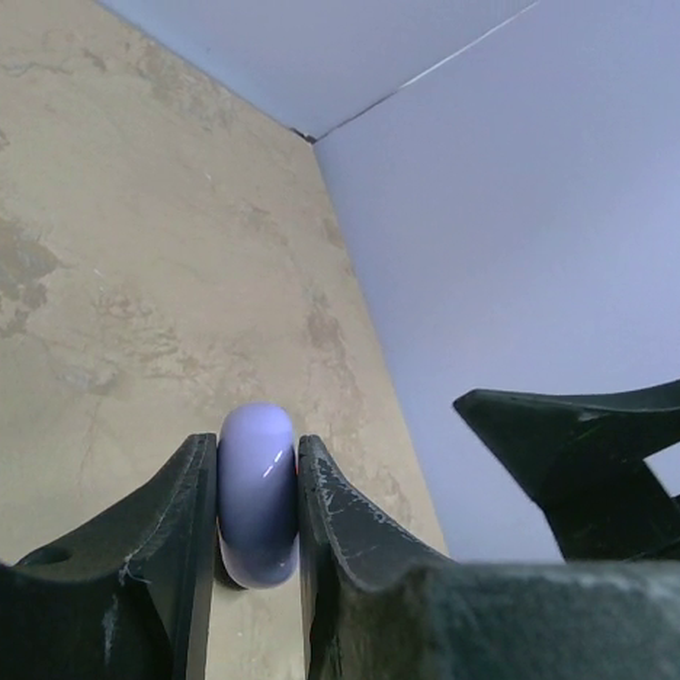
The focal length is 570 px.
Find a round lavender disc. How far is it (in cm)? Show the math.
Pixel: (256, 471)
Edges: (253, 403), (260, 587)
Size in the image = √((260 - 253)² + (587 - 403)²) = 184 px
Actual size ≈ 4.6 cm
Distance from the camera = focal length · actual size / size in the image = 570 · 4.6 / 184 = 14.2 cm
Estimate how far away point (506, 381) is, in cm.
70.0
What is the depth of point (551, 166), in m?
0.685
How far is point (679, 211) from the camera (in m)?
0.614
